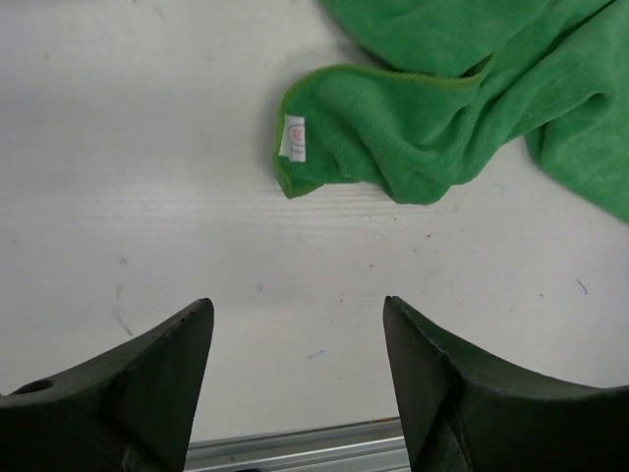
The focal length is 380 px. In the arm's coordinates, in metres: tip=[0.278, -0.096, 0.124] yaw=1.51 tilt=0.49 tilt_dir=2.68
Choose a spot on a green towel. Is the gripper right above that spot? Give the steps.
Green towel: pixel (479, 74)
Going straight down, the gripper lands at: (269, 207)
Gap right in the picture ≈ 0.117 m
Gap up in the picture ≈ 0.084 m
Picture right, in the arm's axes = (cos(yaw), sin(yaw)) = (cos(1.51), sin(1.51)) = (0.061, 0.998)
Picture up, in the arm's axes = (-sin(yaw), cos(yaw)) = (-0.998, 0.061)
Move = gap right * picture right + gap up * picture up = 0.117 * (0.061, 0.998) + 0.084 * (-0.998, 0.061) = (-0.077, 0.122) m
New position = tip + move = (0.278, -0.096) + (-0.077, 0.122) = (0.201, 0.026) m
Distance to move = sqrt((-0.077)^2 + 0.122^2) = 0.144 m
Lined up (within 0.02 m)? 0.144 >= 0.02, so no
